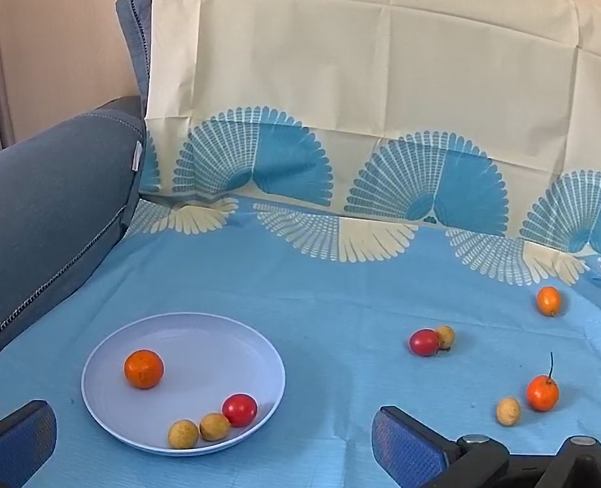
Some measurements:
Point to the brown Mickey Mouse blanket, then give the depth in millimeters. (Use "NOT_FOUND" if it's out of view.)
NOT_FOUND

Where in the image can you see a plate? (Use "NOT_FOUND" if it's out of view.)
(103, 384)

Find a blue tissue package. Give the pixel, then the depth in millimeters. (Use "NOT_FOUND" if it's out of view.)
NOT_FOUND

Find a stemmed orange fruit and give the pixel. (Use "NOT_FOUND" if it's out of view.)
(543, 391)

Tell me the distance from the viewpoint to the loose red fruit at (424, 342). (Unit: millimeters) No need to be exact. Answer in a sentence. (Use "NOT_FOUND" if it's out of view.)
Its depth is about 529 millimeters.

